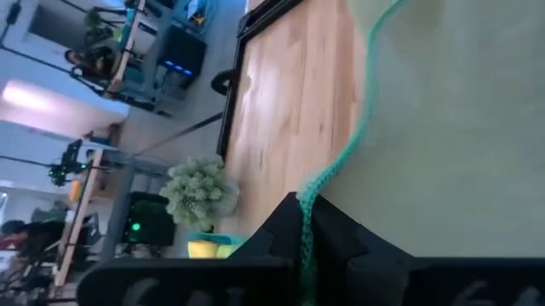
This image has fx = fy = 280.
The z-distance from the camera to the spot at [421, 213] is 308 mm.
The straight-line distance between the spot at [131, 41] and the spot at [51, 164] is 1672 mm.
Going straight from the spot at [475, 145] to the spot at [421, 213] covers 91 mm.
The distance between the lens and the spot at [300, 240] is 70 mm.
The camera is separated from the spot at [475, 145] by 286 mm.
